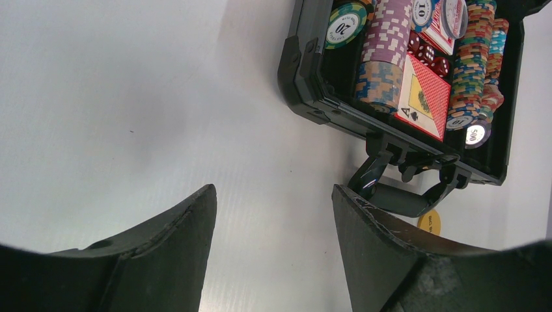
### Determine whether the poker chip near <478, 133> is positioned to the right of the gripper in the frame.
yes

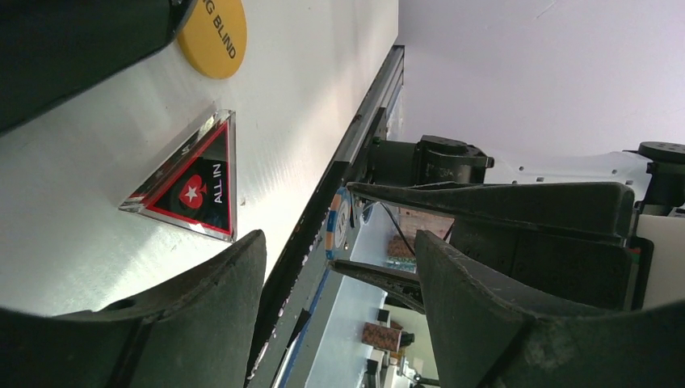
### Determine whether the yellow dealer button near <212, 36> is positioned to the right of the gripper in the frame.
no

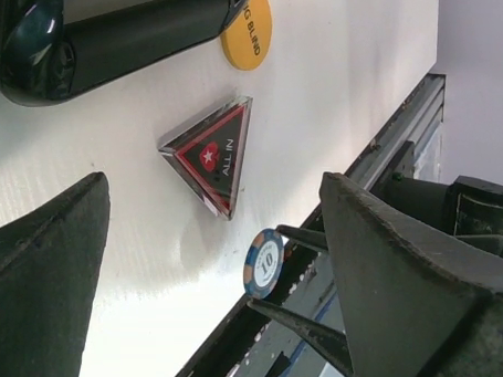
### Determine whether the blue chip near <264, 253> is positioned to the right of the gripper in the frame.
yes

